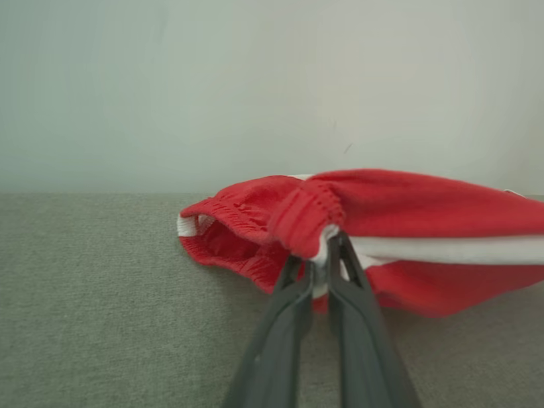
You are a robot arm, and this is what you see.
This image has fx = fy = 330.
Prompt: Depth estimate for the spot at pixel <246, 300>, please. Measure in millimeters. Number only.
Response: 199

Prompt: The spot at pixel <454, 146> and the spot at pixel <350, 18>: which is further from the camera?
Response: spot at pixel <454, 146>

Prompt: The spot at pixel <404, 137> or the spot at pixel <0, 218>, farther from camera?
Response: spot at pixel <404, 137>

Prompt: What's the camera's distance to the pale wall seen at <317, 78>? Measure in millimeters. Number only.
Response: 401

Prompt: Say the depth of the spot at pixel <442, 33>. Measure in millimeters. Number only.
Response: 408

